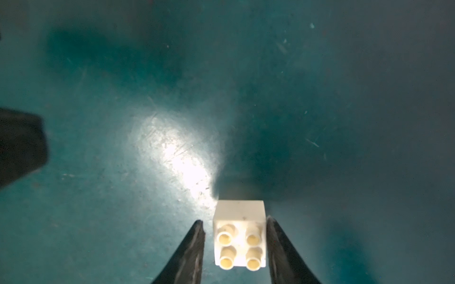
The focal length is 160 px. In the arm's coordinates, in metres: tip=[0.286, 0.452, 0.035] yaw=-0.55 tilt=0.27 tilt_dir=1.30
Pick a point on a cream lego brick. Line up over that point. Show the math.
Cream lego brick: pixel (239, 217)
Going straight down, the gripper lands at: (231, 230)
Error right in the picture ≈ 0.005 m
Error up in the picture ≈ 0.008 m
Picture right, in the arm's axes = (cos(yaw), sin(yaw)) = (cos(-0.55), sin(-0.55)) = (0.853, -0.523)
Picture up, in the arm's axes = (-sin(yaw), cos(yaw)) = (0.523, 0.853)
Move = error right * picture right + error up * picture up = 0.005 * (0.853, -0.523) + 0.008 * (0.523, 0.853) = (0.008, 0.004) m
Target = tip + move = (0.286, 0.452) + (0.008, 0.004) = (0.294, 0.456) m
Length of the move = sqrt(0.008^2 + 0.004^2) = 0.009 m
Lined up to begin with (within 0.02 m)? 0.009 < 0.02, so yes
